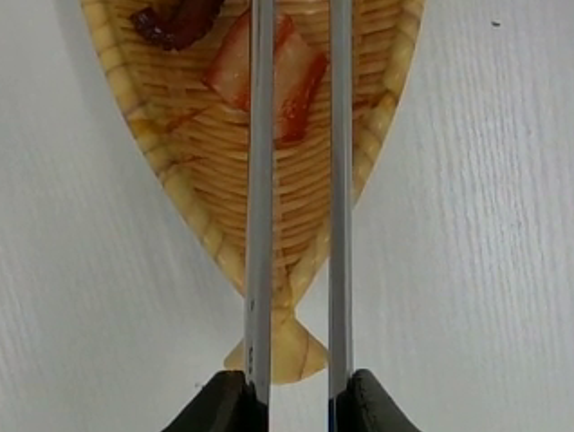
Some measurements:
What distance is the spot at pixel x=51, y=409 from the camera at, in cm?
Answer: 25.8 centimeters
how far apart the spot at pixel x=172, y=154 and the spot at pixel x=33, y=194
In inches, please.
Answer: 2.5 inches
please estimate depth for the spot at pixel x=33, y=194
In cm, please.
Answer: 24.7 centimeters
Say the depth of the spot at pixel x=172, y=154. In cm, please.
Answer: 21.4 centimeters
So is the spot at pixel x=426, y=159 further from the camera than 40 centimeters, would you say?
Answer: nope
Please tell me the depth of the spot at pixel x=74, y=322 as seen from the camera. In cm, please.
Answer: 25.4 centimeters
